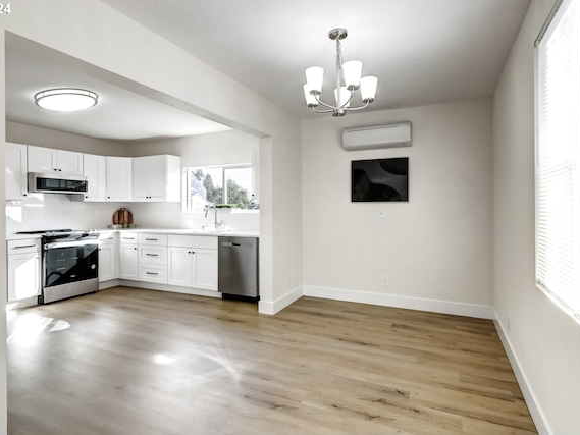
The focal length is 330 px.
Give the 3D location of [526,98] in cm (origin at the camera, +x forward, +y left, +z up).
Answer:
(226, -161, 81)

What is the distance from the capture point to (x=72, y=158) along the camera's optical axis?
526 centimetres

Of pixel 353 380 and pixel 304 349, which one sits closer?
pixel 353 380

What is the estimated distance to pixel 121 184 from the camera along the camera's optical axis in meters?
5.95

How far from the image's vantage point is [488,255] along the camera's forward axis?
3930mm

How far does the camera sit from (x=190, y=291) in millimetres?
5229

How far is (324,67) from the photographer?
10.1 ft

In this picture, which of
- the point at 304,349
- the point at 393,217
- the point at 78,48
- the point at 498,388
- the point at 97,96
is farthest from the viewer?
the point at 393,217

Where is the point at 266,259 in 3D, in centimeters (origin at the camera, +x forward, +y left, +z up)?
(416, 29, -52)

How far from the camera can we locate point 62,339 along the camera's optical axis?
3369 mm

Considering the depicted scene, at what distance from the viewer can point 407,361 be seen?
2.85 m

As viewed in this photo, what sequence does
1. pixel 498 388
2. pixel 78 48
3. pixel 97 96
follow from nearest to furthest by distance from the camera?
1. pixel 78 48
2. pixel 498 388
3. pixel 97 96

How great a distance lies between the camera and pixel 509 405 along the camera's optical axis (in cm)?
219

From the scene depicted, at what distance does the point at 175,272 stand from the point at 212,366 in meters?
2.76

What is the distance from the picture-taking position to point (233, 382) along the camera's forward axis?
2515 millimetres

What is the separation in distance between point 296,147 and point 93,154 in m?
3.78

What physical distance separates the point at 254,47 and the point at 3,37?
161 cm

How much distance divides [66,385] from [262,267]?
225cm

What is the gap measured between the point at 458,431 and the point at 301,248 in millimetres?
3167

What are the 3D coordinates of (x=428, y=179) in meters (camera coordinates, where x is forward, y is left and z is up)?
(4.21, -1.75, 0.48)

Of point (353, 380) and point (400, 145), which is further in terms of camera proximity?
point (400, 145)

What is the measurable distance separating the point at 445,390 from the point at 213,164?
458cm

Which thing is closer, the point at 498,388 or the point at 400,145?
the point at 498,388
